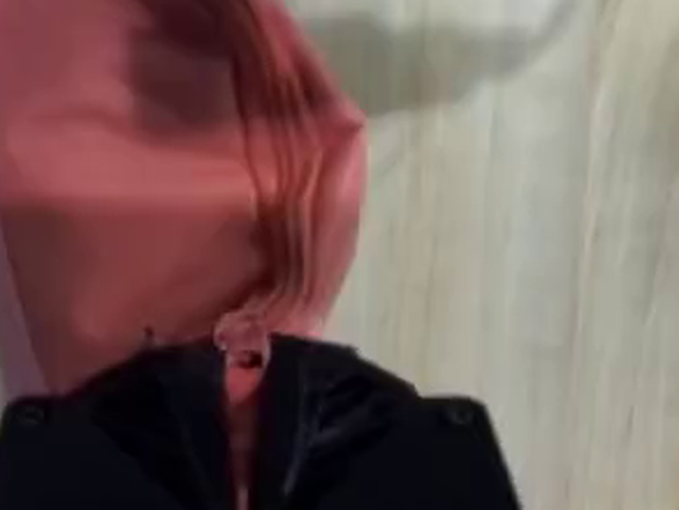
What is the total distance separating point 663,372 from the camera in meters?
0.387

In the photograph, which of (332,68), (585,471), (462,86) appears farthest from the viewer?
(585,471)

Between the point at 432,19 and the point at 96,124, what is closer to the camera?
the point at 96,124

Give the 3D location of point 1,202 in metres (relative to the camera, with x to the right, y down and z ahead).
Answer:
(-0.094, -0.015, 0.228)

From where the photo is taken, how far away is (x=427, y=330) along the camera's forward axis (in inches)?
13.29

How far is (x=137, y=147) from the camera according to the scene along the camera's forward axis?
23.4 centimetres

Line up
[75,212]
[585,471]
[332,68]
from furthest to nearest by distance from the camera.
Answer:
[585,471] → [332,68] → [75,212]

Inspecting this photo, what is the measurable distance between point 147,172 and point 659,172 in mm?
236

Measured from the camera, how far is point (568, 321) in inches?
14.35

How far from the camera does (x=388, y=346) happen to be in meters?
0.332

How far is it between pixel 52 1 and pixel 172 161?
0.056m

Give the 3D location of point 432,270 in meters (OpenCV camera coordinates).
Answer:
(0.035, 0.006, 0.336)

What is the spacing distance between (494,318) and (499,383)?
1.07 inches

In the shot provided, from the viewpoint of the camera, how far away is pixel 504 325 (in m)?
0.352

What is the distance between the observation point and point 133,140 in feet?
0.767

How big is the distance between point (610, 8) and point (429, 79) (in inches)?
3.40

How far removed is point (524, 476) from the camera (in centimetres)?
36.3

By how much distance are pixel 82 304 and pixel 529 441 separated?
0.692 feet

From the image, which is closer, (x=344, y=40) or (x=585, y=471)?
(x=344, y=40)

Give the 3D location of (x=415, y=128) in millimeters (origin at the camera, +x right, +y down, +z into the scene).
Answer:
(28, -48, 328)

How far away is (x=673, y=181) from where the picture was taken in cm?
38.0

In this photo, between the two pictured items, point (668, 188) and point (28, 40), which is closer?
point (28, 40)
